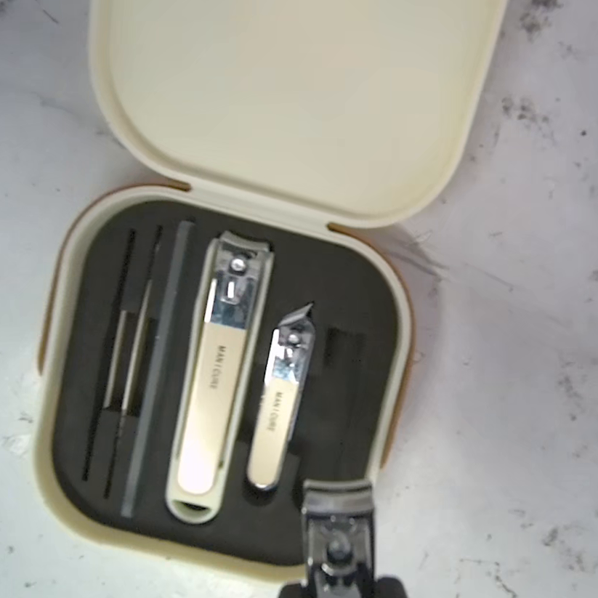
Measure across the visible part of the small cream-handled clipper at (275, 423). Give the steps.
True size ≈ 5.5 cm
Opposite edges: (262, 489), (298, 311)
Size in the image = √((298 - 262)² + (489 - 311)²) = 182 px
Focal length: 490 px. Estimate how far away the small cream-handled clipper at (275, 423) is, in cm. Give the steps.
Distance from the camera = focal length · true size / size in the image = 490 · 5.5 / 182 = 14.8 cm
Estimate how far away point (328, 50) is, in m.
0.136
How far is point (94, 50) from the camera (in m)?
0.133
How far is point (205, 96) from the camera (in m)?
0.141
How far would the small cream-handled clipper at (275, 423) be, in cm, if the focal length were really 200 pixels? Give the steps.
Distance from the camera = focal length · true size / size in the image = 200 · 5.5 / 182 = 6.0 cm
